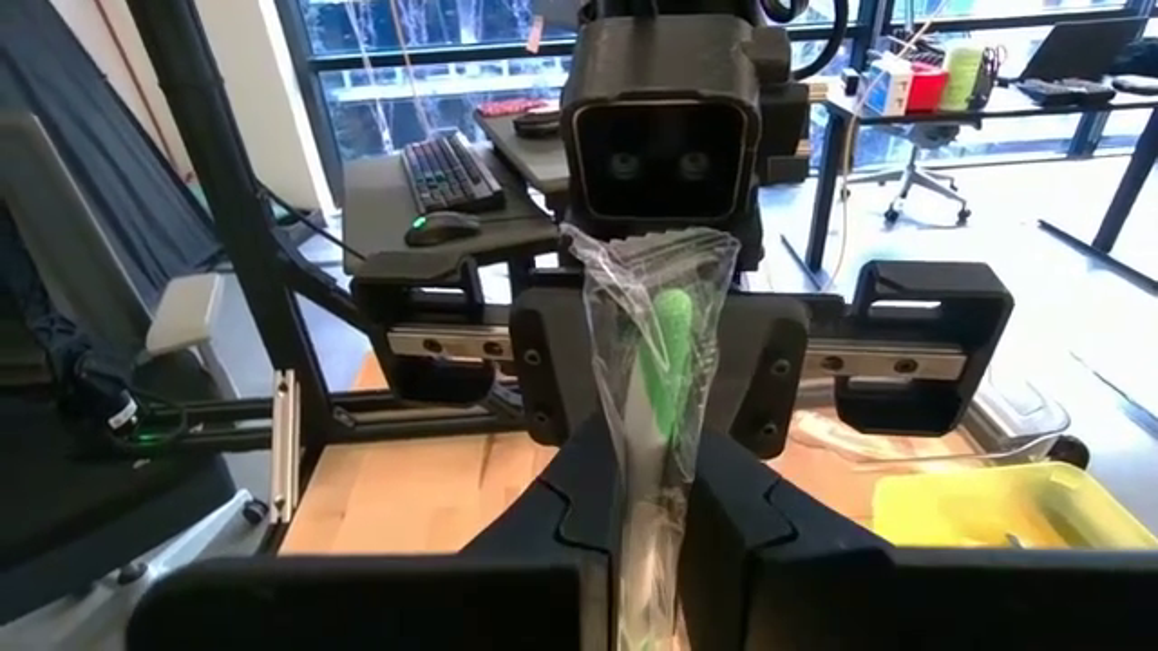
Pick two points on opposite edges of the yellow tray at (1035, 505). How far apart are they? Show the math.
Physical span ≈ 20.0 cm
Opposite edges: (874, 502), (1122, 507)
Apparent span = √((1122 − 874)² + (507 − 502)²) = 248 px
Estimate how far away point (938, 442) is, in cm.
62.5
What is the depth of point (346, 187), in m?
1.204
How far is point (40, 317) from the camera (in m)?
0.579
